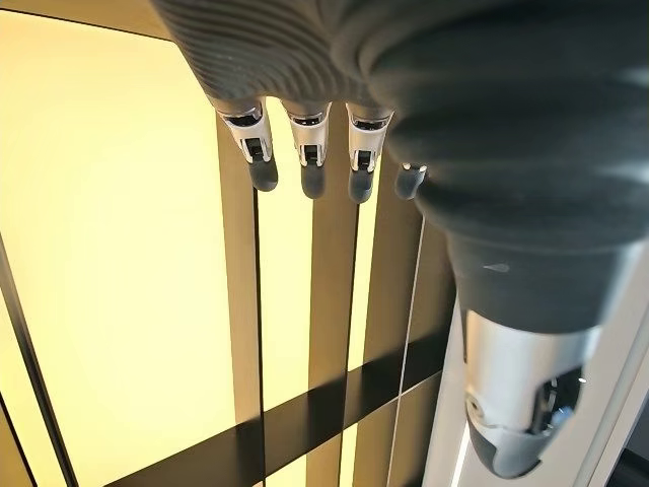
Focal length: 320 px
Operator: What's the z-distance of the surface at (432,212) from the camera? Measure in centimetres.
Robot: 6.6 cm, roughly.
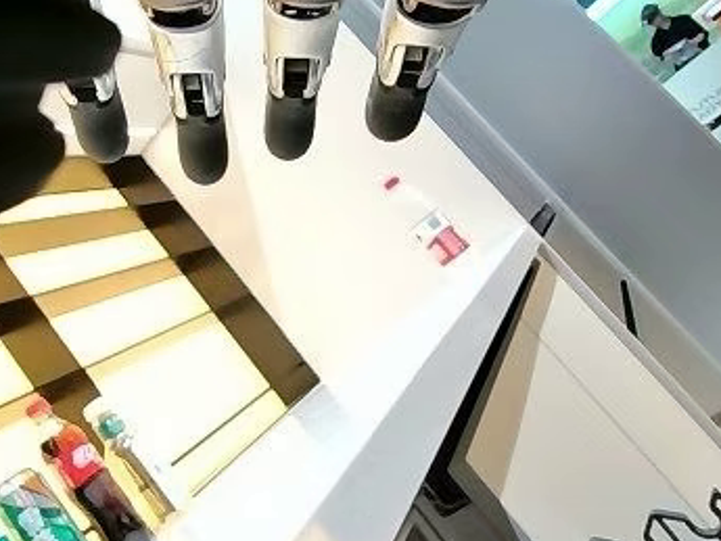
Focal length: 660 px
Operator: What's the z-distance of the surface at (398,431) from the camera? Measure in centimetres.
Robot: 39.4 cm, roughly.
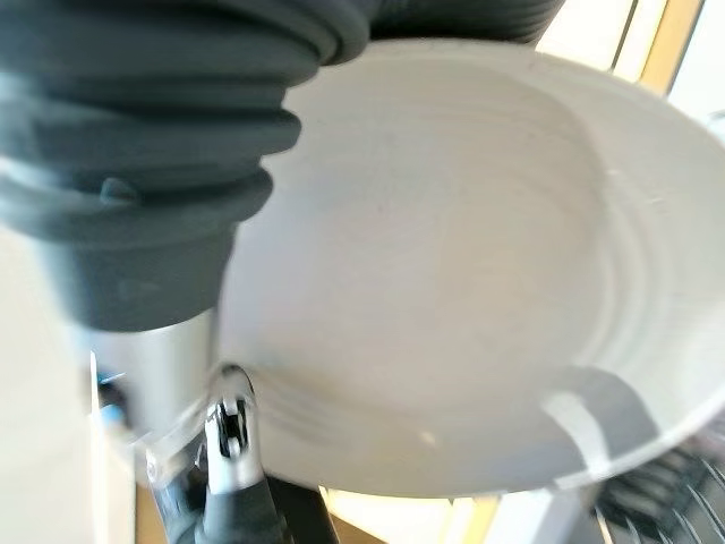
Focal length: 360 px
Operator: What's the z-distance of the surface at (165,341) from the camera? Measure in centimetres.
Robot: 11.0 cm, roughly.
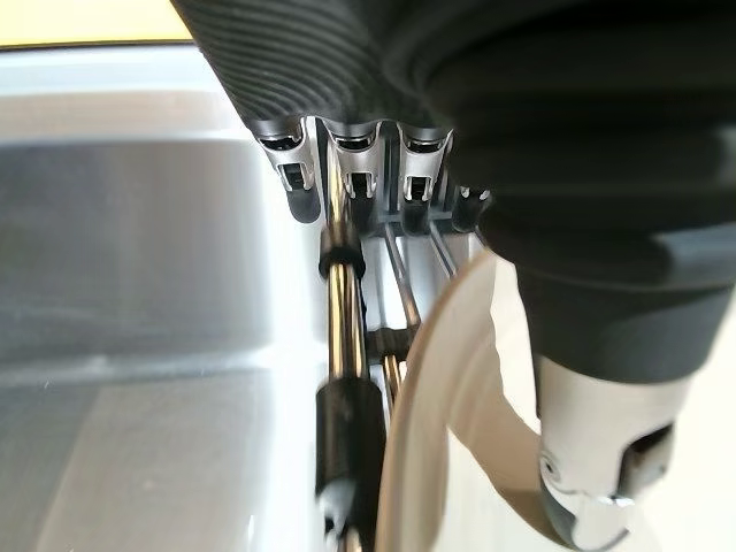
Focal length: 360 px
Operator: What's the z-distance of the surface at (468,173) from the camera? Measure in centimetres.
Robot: 6.2 cm, roughly.
